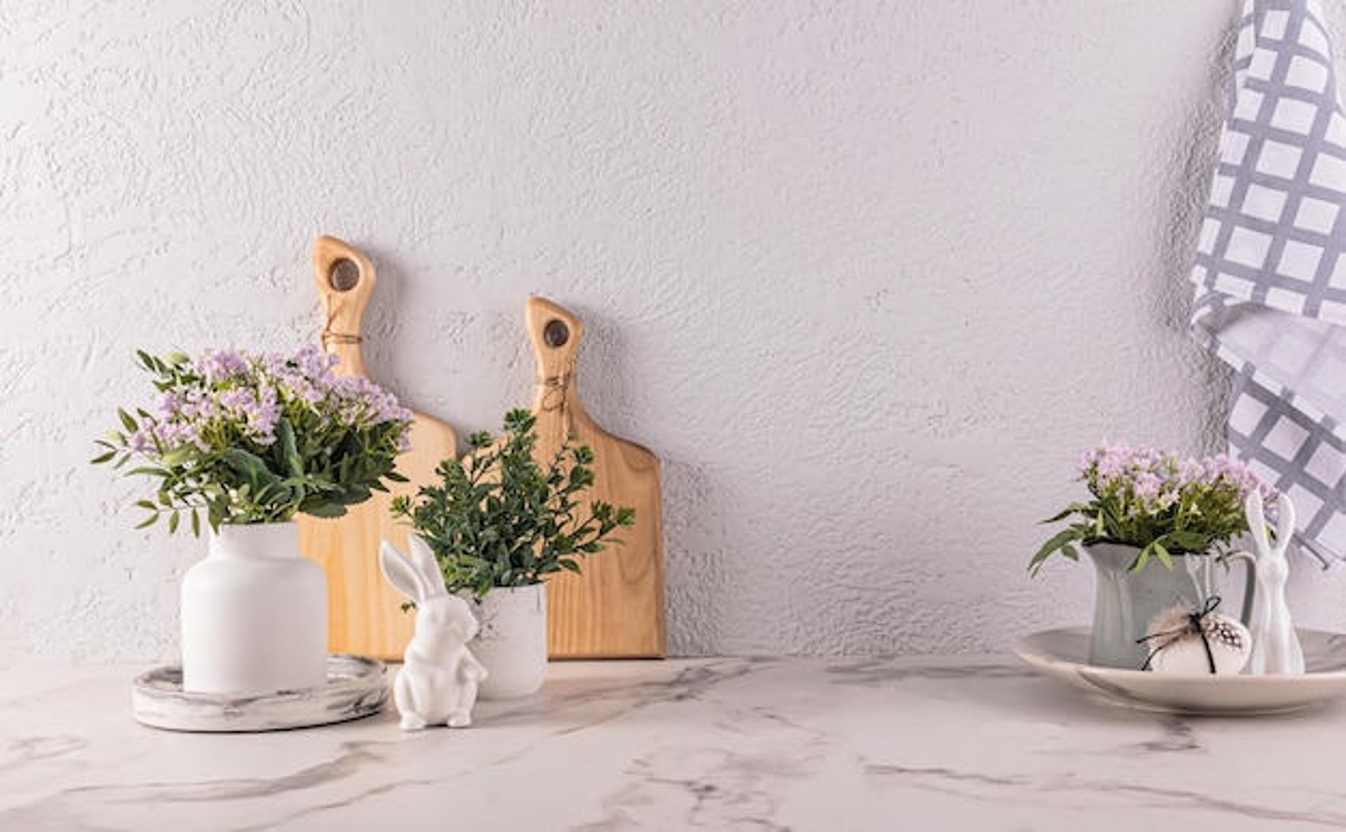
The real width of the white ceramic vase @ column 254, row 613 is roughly 0.10 m.
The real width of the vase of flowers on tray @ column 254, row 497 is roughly 0.22 m.
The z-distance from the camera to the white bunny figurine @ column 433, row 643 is 1.48 m.
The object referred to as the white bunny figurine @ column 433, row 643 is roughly 0.14 m long.
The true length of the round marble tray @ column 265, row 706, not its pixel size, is 0.18 m.
